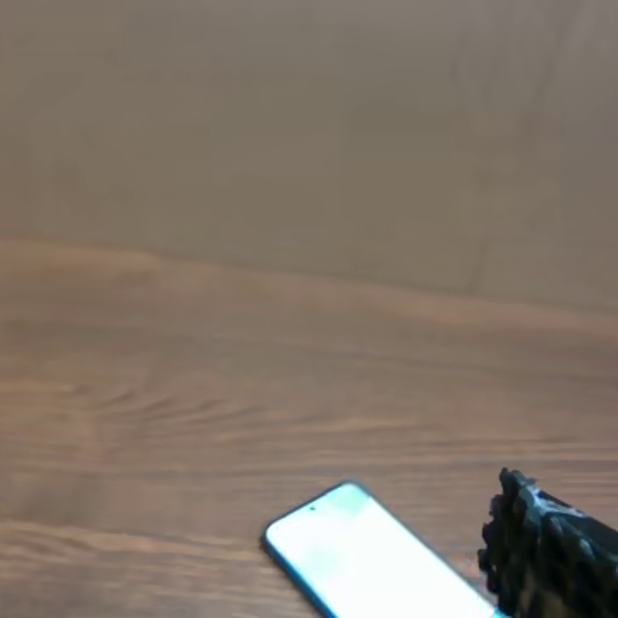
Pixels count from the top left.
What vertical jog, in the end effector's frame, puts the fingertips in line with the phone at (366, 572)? Down by 176 mm.
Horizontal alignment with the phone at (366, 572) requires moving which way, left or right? Right.
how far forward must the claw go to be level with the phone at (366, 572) 127 mm.
